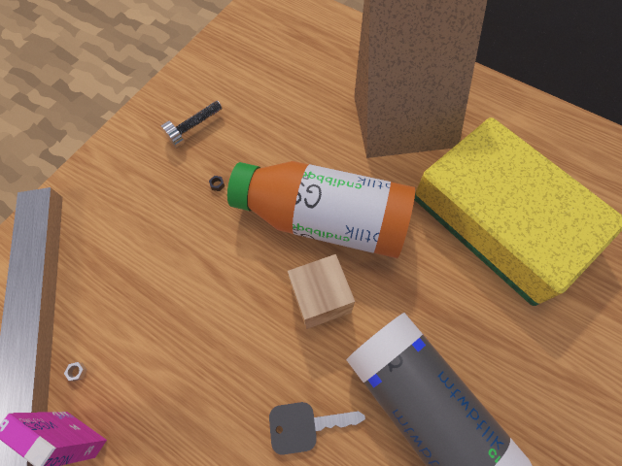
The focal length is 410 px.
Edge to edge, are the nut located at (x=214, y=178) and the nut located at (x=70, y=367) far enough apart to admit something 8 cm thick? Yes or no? Yes.
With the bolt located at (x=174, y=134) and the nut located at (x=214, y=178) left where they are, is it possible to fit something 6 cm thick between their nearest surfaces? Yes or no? No.
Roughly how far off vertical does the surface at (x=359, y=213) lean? 63°.
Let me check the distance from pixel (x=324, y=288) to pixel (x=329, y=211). 5 cm.
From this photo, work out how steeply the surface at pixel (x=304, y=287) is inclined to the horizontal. 0°.
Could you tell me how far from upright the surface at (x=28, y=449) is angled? 90°.
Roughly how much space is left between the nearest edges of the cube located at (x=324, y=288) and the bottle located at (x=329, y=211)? 1 cm.
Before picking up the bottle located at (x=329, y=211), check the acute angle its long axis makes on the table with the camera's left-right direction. 15°.
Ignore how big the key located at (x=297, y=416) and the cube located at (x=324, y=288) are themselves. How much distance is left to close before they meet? 4 cm.
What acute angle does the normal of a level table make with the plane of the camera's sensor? 67°.
